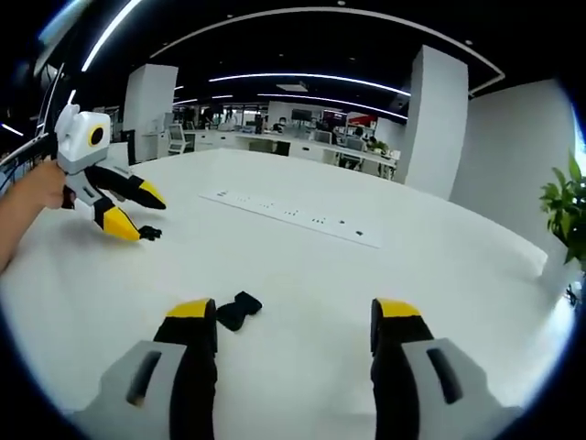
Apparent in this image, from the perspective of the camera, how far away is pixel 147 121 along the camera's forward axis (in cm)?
295.5

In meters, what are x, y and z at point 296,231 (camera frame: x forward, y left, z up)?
(0.254, -0.005, -0.013)

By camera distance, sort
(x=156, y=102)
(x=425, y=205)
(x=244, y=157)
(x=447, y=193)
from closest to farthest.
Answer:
(x=425, y=205) → (x=244, y=157) → (x=447, y=193) → (x=156, y=102)

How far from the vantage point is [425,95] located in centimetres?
151.2

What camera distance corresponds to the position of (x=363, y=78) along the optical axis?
324.8 cm

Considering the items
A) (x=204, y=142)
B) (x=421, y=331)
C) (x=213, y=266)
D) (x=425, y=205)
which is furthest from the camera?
(x=204, y=142)

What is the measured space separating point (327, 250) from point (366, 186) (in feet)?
1.414

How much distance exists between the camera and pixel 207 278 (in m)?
0.154

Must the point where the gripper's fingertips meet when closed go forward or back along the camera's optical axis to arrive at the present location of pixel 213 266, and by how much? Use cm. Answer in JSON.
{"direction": "forward", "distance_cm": 4.2}

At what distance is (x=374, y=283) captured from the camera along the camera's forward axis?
177mm

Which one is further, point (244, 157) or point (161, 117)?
point (161, 117)

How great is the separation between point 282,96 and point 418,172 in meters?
4.183

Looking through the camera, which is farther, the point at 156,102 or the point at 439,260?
the point at 156,102

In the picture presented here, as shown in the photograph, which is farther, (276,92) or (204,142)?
(276,92)

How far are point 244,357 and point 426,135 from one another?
8.092 feet

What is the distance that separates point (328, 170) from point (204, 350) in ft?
2.381

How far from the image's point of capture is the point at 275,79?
4.040 metres

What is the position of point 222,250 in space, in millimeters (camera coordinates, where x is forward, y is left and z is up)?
(194, 72, -31)

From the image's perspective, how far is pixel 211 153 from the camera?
2.525ft

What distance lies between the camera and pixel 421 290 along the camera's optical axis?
16.8 cm

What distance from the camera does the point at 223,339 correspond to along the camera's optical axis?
0.344 feet

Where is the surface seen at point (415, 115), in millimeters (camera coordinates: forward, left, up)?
(1765, -1508, 1299)

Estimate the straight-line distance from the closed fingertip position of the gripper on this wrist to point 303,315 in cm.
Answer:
1.8

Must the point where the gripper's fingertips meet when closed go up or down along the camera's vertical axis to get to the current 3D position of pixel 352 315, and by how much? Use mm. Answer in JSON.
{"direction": "down", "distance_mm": 21}

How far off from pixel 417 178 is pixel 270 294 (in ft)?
7.665

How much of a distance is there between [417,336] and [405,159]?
2.536 metres

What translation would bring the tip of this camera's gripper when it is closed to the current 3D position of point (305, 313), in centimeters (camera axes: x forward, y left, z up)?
(0.9, 0.1, -1.6)
